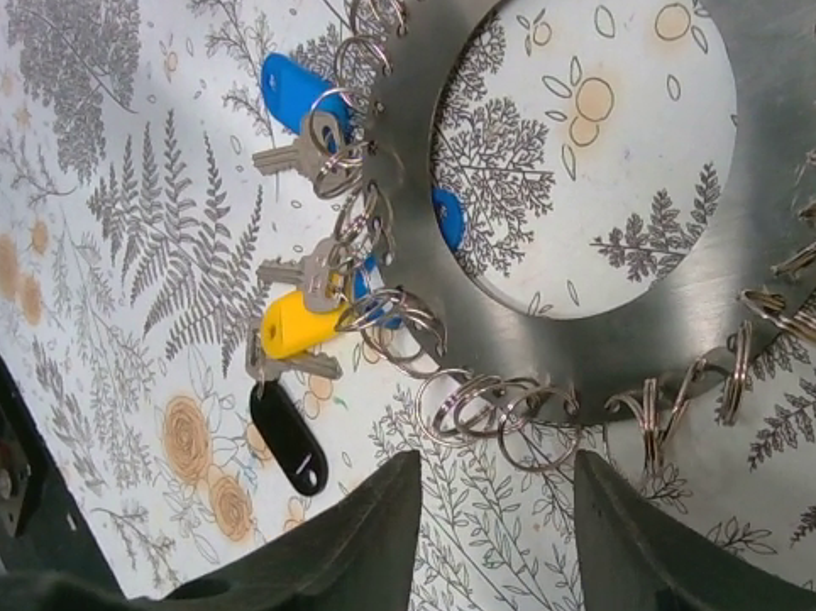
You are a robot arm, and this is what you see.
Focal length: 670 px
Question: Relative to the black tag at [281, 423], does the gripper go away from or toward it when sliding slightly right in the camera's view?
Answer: Away from

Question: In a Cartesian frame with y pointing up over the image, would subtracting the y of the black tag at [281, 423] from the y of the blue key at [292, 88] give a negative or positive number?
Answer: Positive

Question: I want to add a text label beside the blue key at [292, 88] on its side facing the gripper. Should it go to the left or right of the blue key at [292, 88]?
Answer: Right

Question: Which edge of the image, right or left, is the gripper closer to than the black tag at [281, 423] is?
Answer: Right

